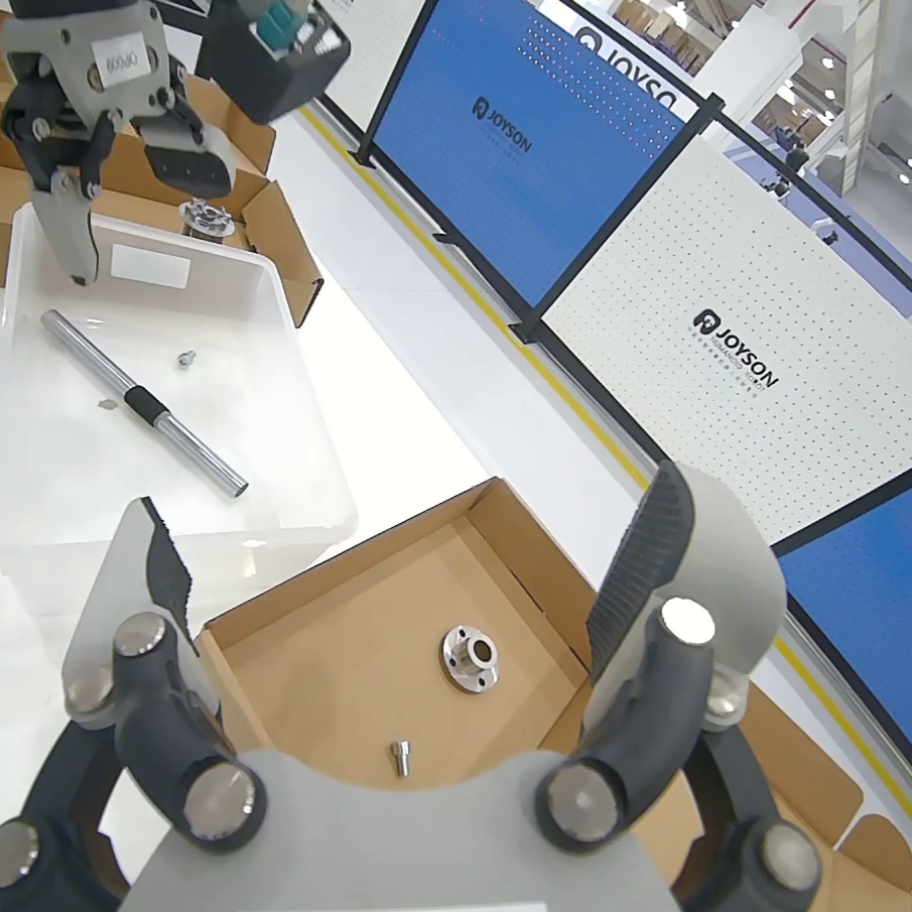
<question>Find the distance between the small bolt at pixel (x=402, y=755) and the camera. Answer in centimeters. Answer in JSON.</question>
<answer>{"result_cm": 31.3}</answer>
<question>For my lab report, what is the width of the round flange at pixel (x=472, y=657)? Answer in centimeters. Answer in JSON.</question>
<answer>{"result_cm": 4.6}</answer>
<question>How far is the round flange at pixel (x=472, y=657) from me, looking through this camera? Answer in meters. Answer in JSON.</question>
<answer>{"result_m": 0.372}</answer>
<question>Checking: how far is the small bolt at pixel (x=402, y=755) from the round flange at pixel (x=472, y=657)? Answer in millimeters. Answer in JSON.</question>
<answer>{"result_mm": 87}</answer>
